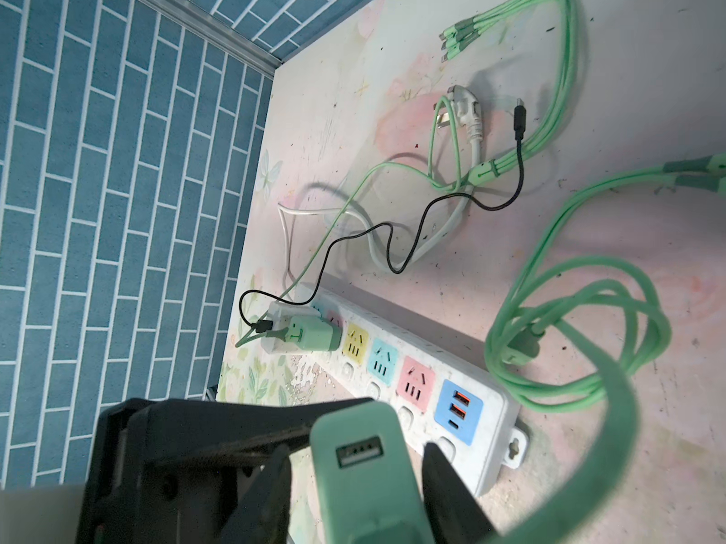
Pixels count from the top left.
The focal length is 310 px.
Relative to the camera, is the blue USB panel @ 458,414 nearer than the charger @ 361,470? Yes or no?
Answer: no
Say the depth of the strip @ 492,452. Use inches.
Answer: 8.3 inches
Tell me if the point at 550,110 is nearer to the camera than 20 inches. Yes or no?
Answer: yes
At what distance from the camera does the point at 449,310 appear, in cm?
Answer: 28.4 centimetres
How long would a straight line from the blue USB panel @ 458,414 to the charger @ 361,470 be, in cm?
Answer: 18.2 centimetres
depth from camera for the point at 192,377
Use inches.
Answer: 28.1 inches
